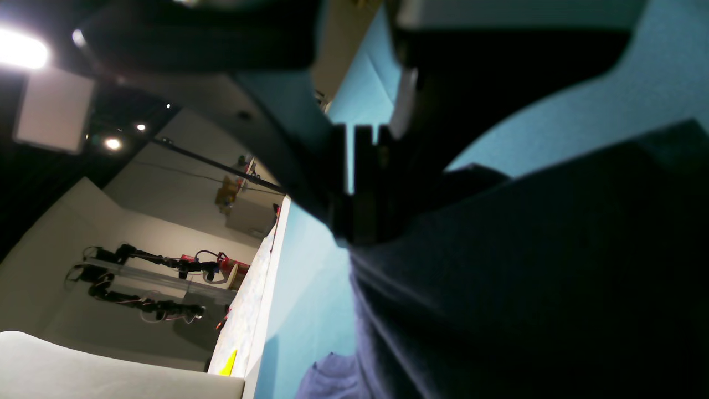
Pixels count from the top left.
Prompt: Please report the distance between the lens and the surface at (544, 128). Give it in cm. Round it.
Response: 17cm

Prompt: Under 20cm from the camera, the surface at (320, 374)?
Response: no

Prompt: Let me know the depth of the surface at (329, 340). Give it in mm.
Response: 317mm

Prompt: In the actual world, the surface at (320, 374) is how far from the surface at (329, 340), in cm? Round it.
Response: 4cm

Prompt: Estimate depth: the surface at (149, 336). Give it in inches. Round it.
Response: 114in

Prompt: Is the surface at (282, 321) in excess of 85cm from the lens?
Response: no

